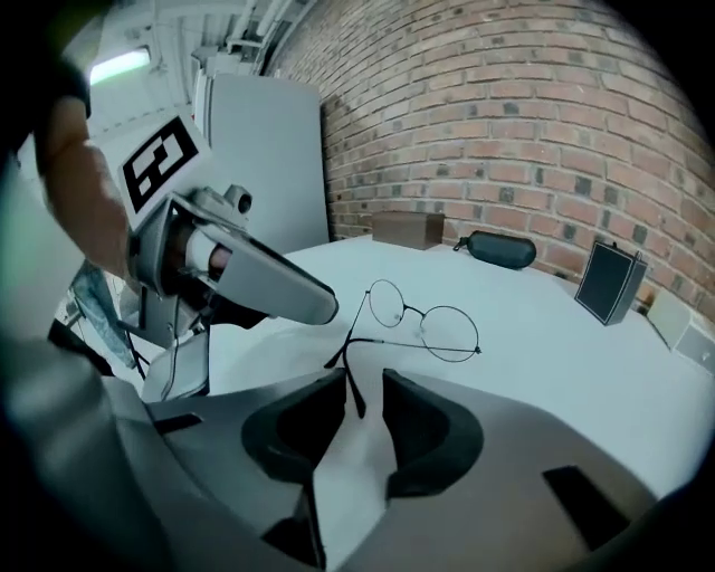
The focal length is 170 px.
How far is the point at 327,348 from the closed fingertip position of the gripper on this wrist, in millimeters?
79

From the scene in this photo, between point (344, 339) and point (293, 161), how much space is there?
78.9 centimetres

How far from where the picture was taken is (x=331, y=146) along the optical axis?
70.7cm

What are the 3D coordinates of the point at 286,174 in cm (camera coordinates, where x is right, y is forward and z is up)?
(-31.7, 61.6, 48.3)

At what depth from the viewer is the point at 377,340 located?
0.601 ft

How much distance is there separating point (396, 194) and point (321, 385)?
2.114 ft

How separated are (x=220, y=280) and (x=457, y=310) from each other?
0.254m

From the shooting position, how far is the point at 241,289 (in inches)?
3.66

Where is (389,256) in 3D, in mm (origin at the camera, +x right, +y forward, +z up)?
(74, 419, 77)

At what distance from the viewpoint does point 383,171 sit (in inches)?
22.21

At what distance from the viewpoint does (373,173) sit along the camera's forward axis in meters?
0.601

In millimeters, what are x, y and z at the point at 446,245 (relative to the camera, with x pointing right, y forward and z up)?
(269, 484, 130)

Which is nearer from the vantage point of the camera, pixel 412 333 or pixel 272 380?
pixel 272 380

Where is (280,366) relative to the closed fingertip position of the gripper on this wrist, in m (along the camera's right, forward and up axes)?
(-0.076, 0.051, -0.031)

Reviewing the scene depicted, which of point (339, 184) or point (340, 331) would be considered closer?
point (340, 331)

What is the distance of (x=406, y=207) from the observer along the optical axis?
559 mm

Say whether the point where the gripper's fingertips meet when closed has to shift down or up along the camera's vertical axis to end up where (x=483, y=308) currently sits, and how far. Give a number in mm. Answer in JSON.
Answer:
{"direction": "up", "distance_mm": 22}

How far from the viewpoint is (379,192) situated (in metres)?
0.619

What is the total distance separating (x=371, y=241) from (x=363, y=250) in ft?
0.323

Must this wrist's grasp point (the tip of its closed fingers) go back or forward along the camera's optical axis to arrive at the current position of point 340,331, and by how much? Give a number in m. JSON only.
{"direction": "forward", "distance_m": 0.094}

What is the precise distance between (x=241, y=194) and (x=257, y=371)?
17.1cm

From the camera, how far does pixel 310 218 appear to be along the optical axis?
0.764 meters

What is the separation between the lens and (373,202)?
2.166ft

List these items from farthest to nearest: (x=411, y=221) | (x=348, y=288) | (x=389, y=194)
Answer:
(x=389, y=194)
(x=411, y=221)
(x=348, y=288)

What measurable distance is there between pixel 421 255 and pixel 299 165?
666 millimetres

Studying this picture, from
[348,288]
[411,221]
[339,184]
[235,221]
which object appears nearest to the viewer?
[235,221]

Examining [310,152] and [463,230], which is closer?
[463,230]
